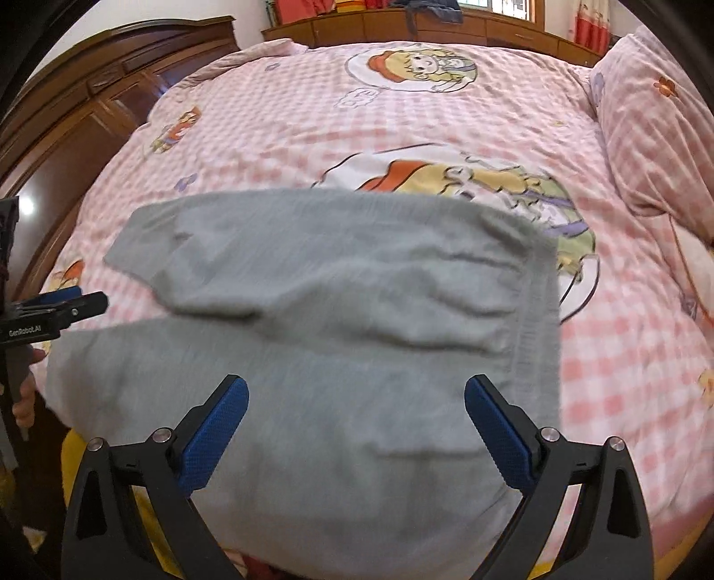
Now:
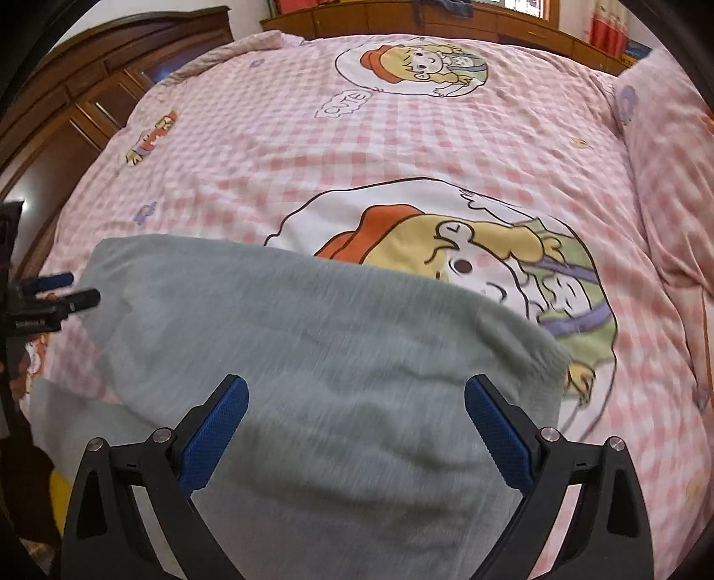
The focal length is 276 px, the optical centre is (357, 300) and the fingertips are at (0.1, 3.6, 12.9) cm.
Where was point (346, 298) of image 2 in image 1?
[385, 212]
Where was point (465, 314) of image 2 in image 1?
[473, 216]
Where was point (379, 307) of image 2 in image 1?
[411, 215]
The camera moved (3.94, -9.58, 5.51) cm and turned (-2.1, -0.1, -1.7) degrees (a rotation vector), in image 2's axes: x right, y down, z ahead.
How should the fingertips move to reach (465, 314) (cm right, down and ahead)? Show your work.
Match in image 1: (473, 216)
Lens distortion: too large to triangulate
Depth by eye ≈ 18.2 cm
Right of the camera ≈ 7.5 cm
Down from the camera ≈ 1.0 cm
Offset = (right, down, depth) - fingertips = (7.5, 1.0, 18.2) - (0.1, 3.6, 12.9) = (7.4, -2.6, 5.3) cm
Would the fingertips close on that exact spot? no
